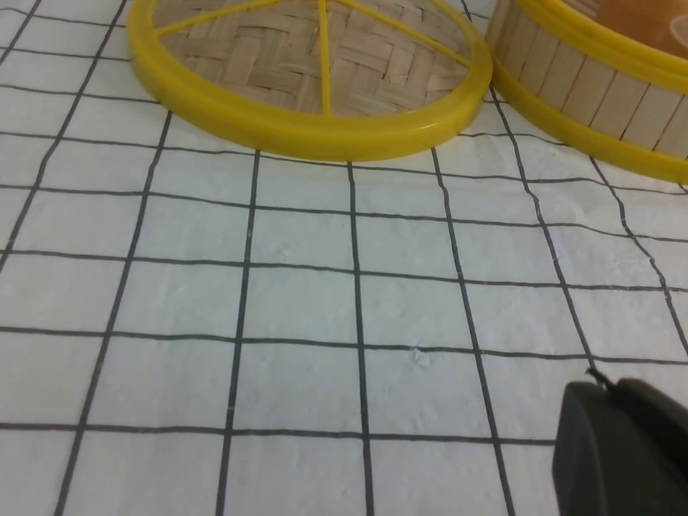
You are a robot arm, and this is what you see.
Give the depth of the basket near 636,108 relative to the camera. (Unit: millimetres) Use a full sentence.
Looking through the camera, the basket near 636,108 is about 348 mm away.
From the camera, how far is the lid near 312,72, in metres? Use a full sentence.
Seen from the camera, the lid near 312,72 lies at a depth of 0.347 m.
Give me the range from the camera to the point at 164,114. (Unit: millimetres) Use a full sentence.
The estimated depth of the point at 164,114 from the camera is 343 mm.
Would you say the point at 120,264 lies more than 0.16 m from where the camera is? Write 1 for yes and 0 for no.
1
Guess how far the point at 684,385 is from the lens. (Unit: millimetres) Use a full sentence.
The depth of the point at 684,385 is 259 mm.
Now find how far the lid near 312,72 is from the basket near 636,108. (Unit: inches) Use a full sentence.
The lid near 312,72 lies at a distance from the basket near 636,108 of about 6.9 in.
